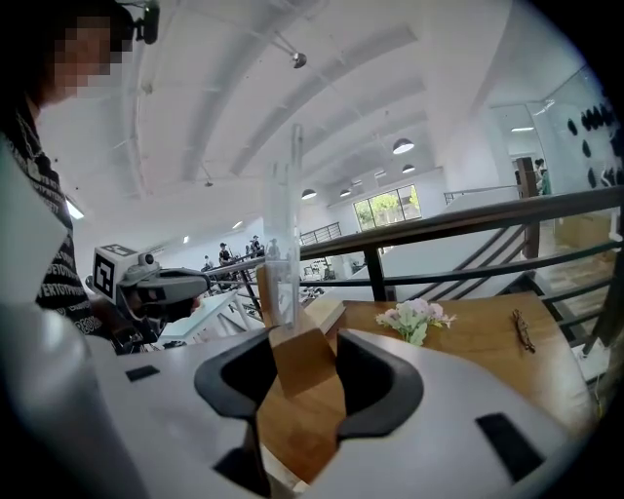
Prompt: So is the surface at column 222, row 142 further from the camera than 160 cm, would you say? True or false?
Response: true

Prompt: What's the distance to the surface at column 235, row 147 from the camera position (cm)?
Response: Somewhere near 303.8 cm.

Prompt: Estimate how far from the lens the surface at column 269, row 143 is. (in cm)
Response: Estimated at 325.7 cm.

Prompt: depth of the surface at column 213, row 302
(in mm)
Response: That's 1337 mm.

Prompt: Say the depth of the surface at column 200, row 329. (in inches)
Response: The depth is 36.4 in.

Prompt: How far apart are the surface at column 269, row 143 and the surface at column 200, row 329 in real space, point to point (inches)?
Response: It comes to 165.4 in.

